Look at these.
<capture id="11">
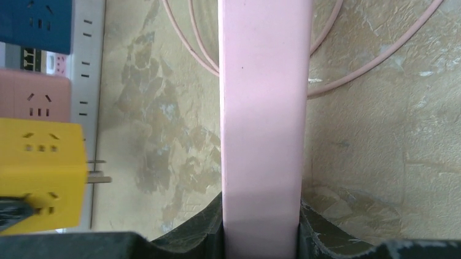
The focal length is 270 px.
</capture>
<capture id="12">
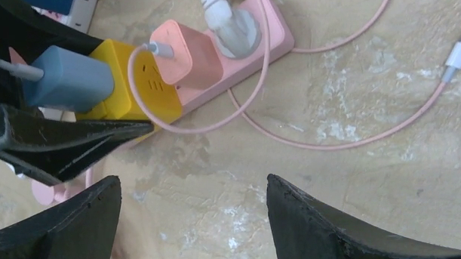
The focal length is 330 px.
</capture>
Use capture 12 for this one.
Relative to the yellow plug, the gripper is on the right.
